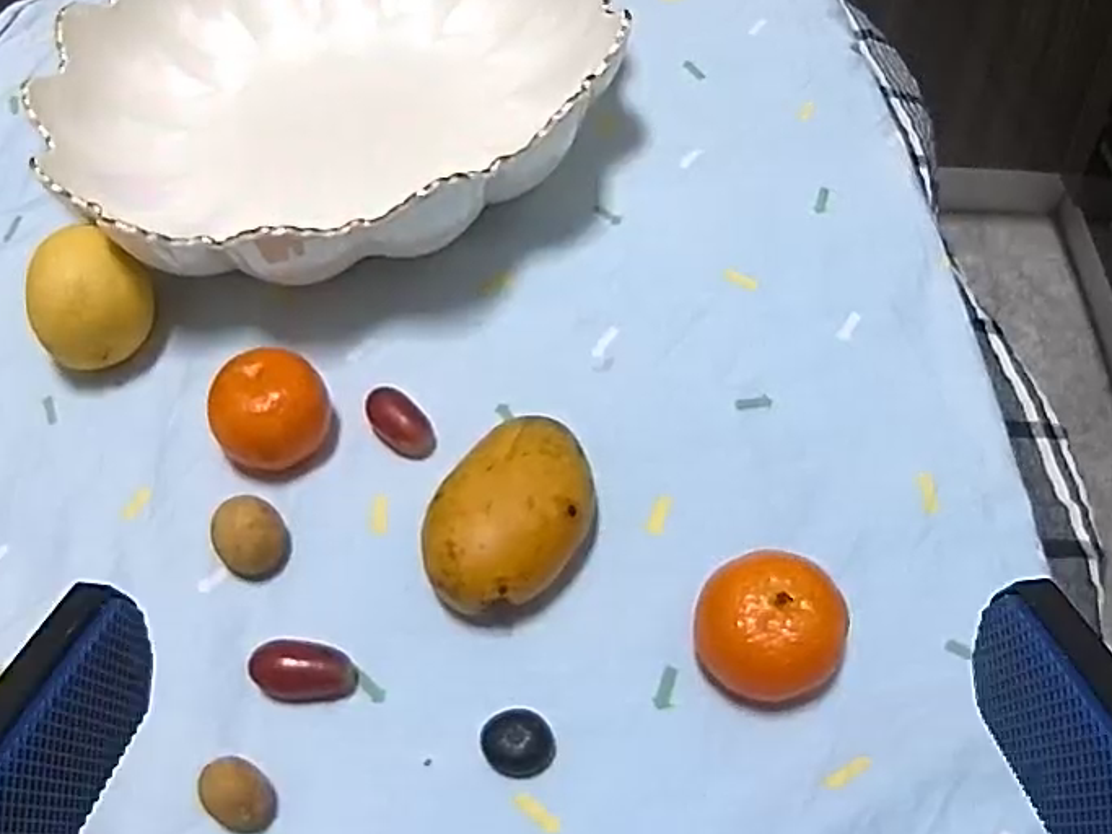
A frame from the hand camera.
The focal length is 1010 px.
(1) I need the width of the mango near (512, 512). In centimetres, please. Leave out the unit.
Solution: 6.7
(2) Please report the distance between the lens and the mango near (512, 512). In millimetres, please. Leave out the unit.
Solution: 306
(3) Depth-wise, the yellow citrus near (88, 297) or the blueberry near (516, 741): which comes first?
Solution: blueberry
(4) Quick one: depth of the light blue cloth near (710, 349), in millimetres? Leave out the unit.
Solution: 385
